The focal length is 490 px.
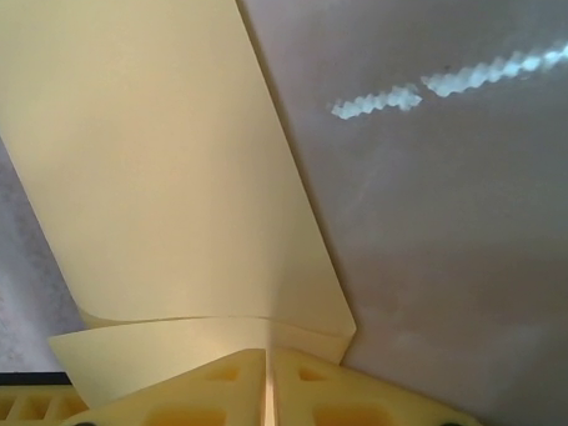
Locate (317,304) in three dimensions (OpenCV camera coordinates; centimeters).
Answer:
(0.5, 1.4, 7.8)

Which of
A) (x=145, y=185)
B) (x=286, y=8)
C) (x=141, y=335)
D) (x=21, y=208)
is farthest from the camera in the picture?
(x=21, y=208)

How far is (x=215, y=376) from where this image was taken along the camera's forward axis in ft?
0.262

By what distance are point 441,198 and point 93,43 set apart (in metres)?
0.073

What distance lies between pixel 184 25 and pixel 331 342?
55 mm

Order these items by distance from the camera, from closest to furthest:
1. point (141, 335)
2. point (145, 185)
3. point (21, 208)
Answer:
point (145, 185) < point (141, 335) < point (21, 208)

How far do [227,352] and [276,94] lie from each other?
57mm

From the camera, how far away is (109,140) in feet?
0.335

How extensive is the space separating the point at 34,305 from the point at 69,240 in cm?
7.6

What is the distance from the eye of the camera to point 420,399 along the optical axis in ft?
0.235

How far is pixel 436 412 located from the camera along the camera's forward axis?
68 mm

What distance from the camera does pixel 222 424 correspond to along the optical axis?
0.068 m

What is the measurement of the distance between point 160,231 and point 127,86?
3.0 cm

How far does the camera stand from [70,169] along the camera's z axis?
0.120 metres

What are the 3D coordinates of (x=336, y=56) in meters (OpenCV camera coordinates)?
(0.007, -0.020, 0.061)

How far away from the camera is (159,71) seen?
8.3cm

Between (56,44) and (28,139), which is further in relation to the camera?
(28,139)

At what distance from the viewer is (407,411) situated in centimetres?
6.9

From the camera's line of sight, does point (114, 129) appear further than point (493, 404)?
Yes

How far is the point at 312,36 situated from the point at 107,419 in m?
0.057

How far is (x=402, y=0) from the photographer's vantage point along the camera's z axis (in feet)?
0.173

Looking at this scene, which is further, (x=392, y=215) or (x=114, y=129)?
(x=114, y=129)

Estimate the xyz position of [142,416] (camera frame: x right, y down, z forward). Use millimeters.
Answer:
(-19, 28, 68)
